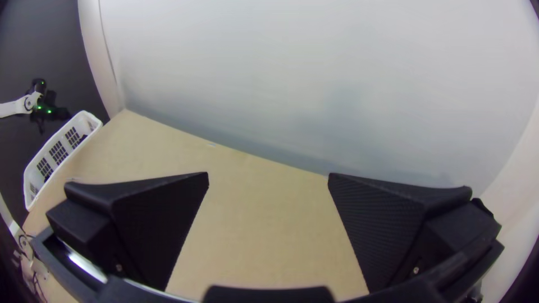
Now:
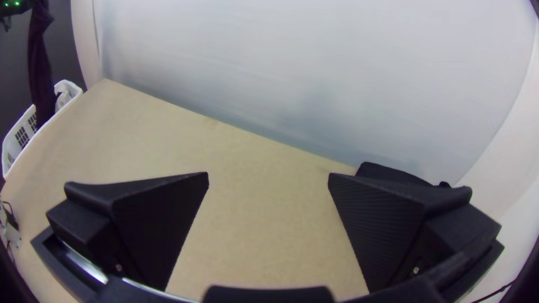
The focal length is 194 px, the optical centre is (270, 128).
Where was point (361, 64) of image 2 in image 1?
[389, 83]
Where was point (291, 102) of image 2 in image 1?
[318, 128]
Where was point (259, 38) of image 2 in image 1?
[279, 63]
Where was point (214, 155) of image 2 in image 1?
[242, 191]
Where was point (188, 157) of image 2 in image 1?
[216, 195]
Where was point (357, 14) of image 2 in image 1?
[381, 29]
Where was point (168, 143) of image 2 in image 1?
hidden
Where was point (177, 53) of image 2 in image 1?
[195, 81]
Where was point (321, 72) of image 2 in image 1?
[348, 95]
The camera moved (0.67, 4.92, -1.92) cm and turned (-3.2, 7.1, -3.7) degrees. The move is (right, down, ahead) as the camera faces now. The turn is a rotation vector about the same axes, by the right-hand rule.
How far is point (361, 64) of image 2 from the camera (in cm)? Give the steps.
Same point in image 1: (389, 83)
Lens distortion: too large to triangulate
Depth ≈ 40.7 cm
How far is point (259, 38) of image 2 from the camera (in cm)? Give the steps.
Same point in image 1: (279, 63)
Lens distortion: too large to triangulate
Depth ≈ 45.3 cm
